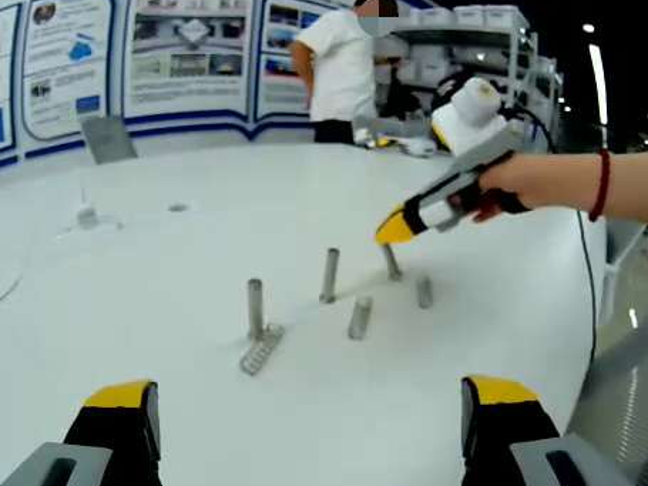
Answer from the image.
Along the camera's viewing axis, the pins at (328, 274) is 29.3 cm out.
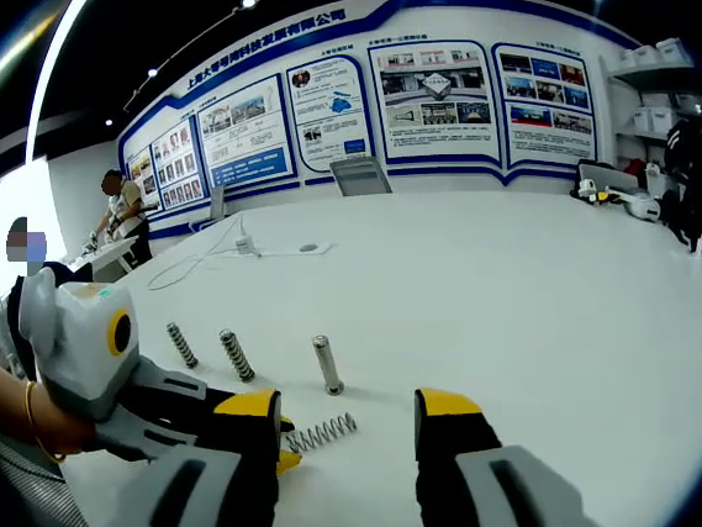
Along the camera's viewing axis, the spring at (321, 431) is 16.5 cm out.
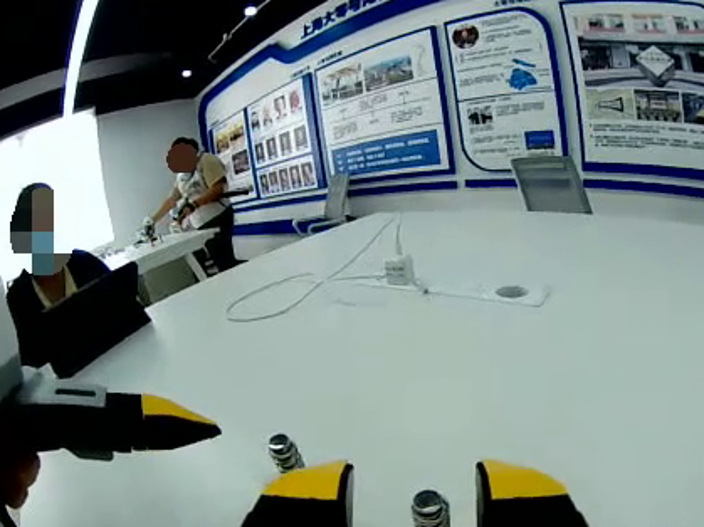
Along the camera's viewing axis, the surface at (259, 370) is 35.6 cm out.
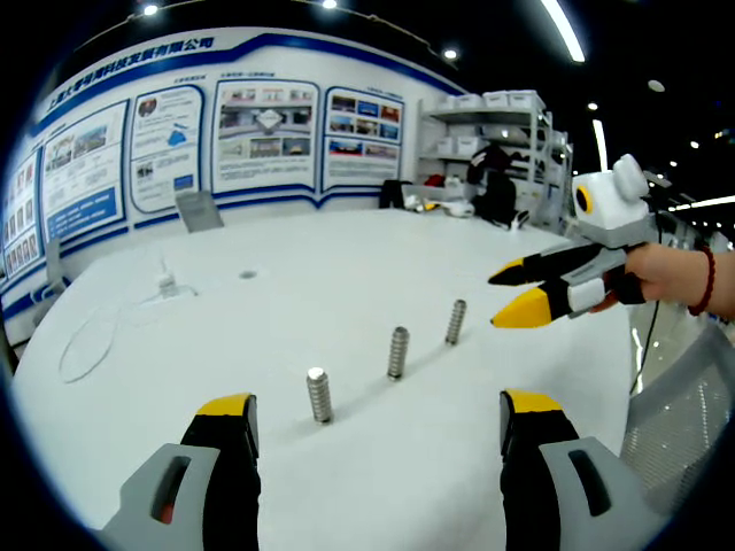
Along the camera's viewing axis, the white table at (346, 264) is 50.6 cm out.
